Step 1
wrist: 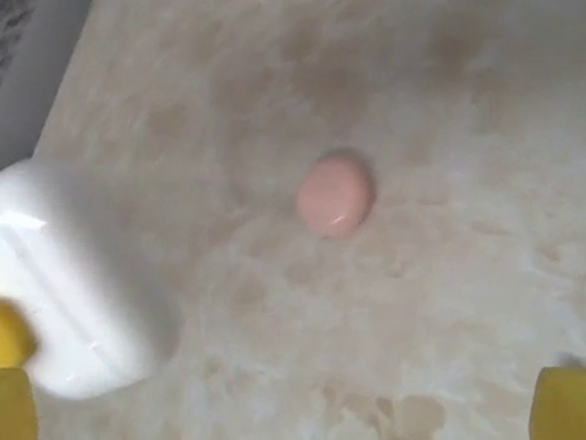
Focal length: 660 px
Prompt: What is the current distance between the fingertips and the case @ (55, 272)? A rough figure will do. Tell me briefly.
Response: roughly 3 inches

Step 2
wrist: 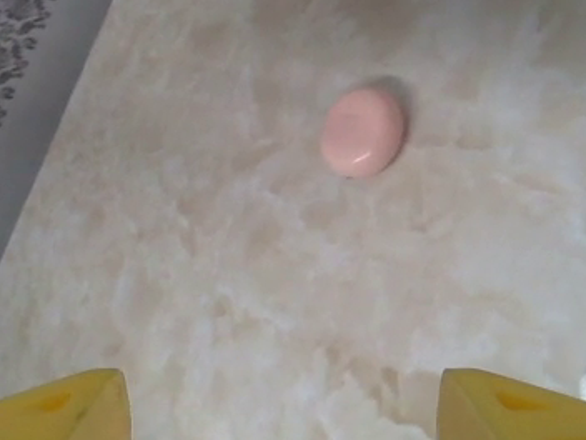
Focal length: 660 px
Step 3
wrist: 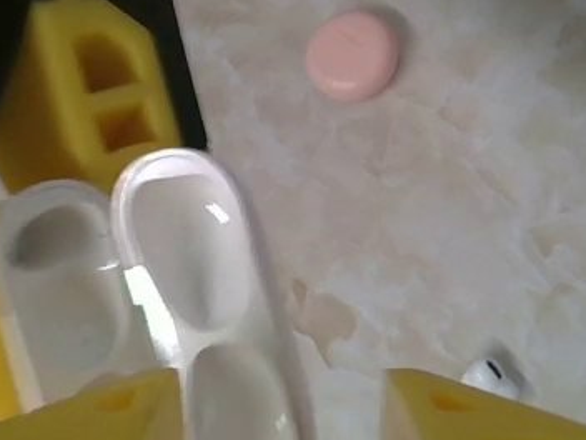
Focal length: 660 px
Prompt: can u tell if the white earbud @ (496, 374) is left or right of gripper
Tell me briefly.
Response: The white earbud @ (496, 374)? right.

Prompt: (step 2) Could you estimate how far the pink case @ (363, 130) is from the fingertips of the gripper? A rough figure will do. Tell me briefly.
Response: The gap is 10 inches.

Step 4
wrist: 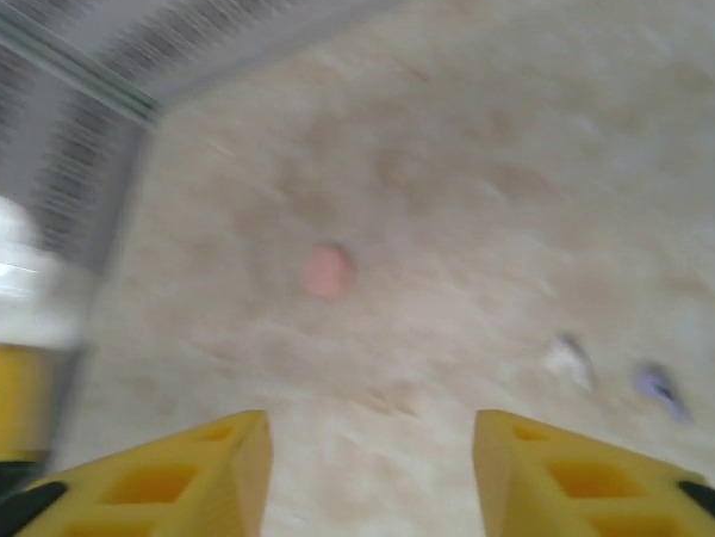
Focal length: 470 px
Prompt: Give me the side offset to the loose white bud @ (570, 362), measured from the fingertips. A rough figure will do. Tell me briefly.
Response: Maybe 5 inches to the right.

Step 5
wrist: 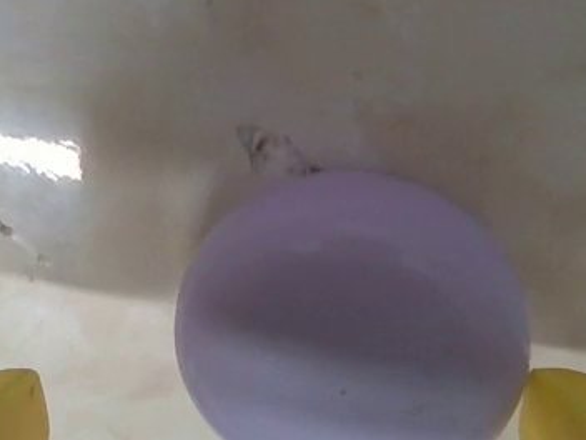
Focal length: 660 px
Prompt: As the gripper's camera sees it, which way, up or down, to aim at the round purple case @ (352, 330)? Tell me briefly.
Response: Move up in the image.

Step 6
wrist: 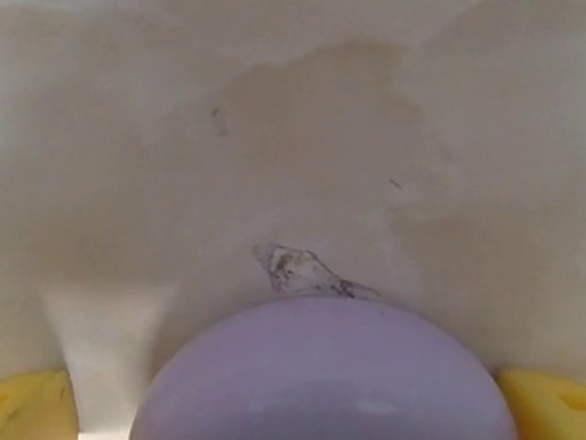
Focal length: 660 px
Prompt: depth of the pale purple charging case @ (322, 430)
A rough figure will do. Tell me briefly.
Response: Its depth is about 3 inches.

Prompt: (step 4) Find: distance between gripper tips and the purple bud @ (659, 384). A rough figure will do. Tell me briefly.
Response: Estimated at 10 inches.

